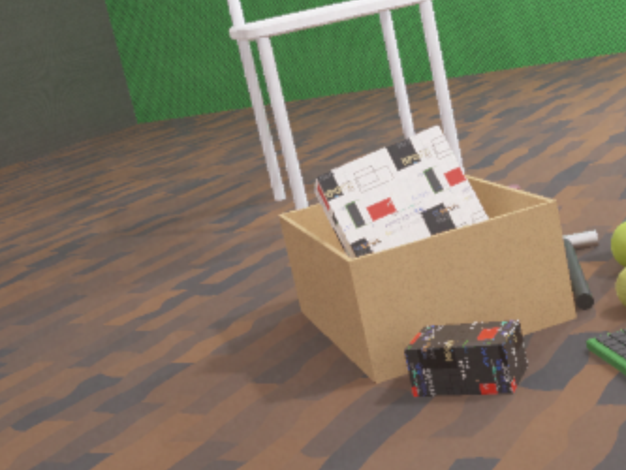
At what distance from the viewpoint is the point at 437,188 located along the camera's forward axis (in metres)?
1.444

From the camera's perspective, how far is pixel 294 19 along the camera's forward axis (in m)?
2.265

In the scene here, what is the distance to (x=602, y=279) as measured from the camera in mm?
1541

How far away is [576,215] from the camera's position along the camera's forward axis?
6.316ft

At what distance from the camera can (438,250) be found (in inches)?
52.74

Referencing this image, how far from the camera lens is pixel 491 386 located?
1.227 metres

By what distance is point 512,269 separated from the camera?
1.372 metres

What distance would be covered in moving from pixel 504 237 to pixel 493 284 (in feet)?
0.213

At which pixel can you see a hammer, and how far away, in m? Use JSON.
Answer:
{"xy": [576, 275], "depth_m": 1.506}

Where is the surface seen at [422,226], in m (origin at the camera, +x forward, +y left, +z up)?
(1.426, -0.152, 0.012)

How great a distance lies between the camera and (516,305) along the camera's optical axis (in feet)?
4.534

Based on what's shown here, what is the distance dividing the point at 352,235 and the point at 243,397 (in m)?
0.266

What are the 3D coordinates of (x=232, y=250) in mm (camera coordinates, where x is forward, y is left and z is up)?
(2280, 176, -35)
